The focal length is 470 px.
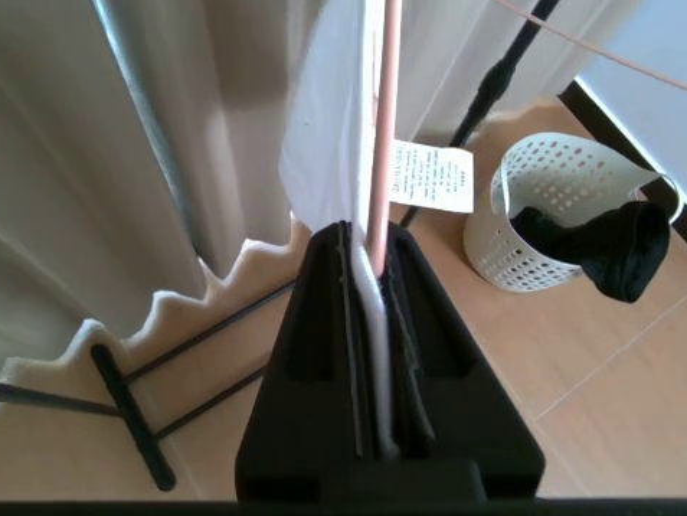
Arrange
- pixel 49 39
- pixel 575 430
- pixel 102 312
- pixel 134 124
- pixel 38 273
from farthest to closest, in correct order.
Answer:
pixel 575 430 → pixel 102 312 → pixel 38 273 → pixel 134 124 → pixel 49 39

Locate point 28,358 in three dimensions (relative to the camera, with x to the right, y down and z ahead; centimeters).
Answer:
(-78.1, 24.8, 111.2)

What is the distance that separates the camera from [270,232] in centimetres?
128.5

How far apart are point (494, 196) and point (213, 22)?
2.578 ft

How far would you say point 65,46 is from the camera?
0.497m

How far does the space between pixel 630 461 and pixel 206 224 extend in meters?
1.278

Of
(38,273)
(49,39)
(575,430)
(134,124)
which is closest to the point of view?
(49,39)

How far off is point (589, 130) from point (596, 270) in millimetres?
804

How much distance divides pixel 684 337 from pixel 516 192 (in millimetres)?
684

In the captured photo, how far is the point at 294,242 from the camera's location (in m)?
1.387

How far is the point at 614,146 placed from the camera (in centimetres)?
164.8

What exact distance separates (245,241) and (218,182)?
16.29 inches

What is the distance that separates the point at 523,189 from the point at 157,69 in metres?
1.154

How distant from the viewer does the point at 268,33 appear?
2.184 feet

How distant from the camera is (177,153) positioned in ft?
2.468

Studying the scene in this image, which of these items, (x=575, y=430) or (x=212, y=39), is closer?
(x=212, y=39)

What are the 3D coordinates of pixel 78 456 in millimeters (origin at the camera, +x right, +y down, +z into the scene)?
(-644, 481, 1094)

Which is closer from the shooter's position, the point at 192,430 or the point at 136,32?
the point at 136,32

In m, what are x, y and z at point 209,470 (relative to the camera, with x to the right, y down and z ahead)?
(-0.328, 0.518, 1.116)

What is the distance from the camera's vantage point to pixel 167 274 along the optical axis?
3.719ft

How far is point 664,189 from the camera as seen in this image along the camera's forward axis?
1.167 meters

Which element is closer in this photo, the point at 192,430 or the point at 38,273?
the point at 38,273

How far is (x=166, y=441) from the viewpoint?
113.1cm
